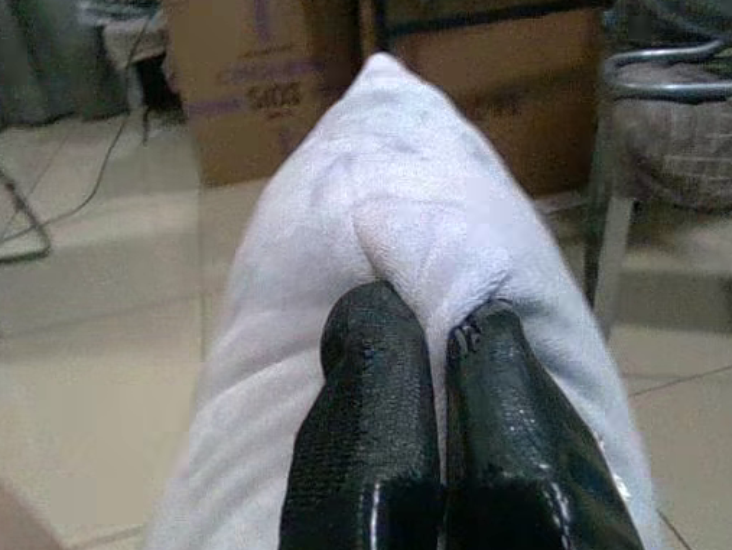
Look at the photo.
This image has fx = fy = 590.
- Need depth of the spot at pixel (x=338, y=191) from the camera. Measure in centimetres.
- 12.0 centimeters
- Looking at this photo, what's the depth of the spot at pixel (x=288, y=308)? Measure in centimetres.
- 12.0 centimeters
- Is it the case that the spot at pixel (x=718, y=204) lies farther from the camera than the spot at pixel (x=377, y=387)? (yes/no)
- yes
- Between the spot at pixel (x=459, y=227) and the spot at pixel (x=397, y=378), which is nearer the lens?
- the spot at pixel (x=397, y=378)
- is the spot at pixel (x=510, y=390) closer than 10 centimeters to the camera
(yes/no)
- yes
